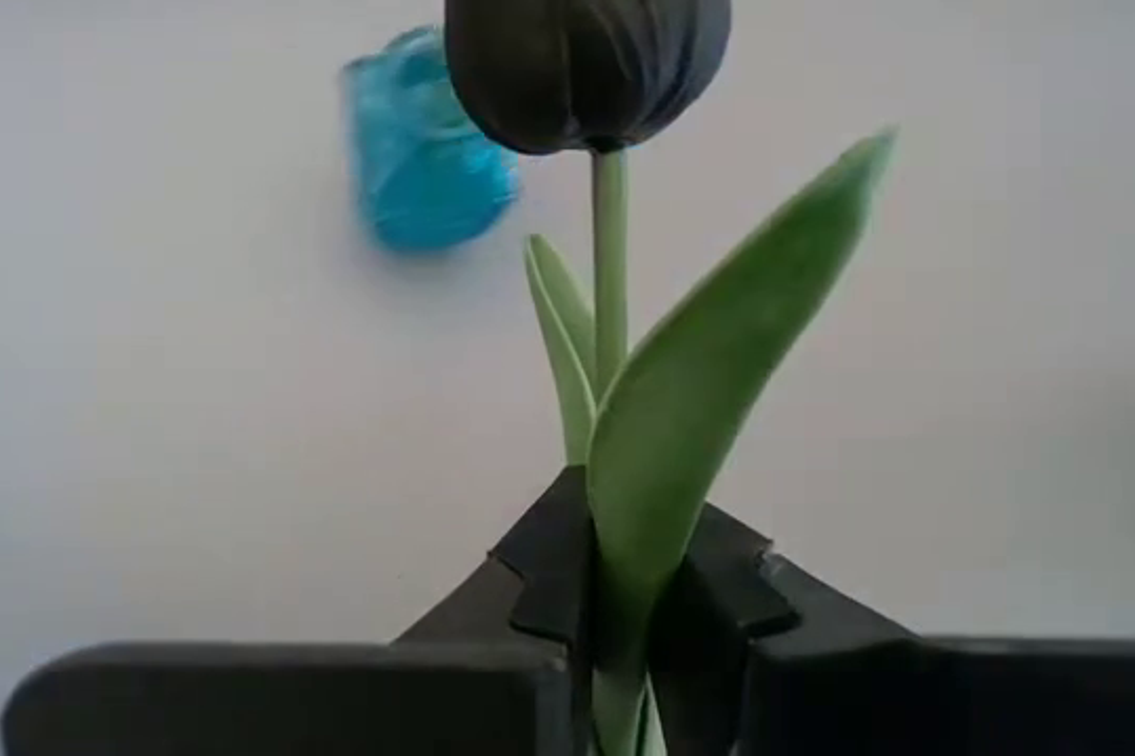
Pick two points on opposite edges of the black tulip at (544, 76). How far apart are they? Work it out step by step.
Actual size ≈ 3.4 cm
Edges: (451, 76), (712, 76)
Size in the image = 712 - 451 = 261 px
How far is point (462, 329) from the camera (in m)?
0.363
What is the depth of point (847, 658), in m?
0.042
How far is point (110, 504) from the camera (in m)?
0.304
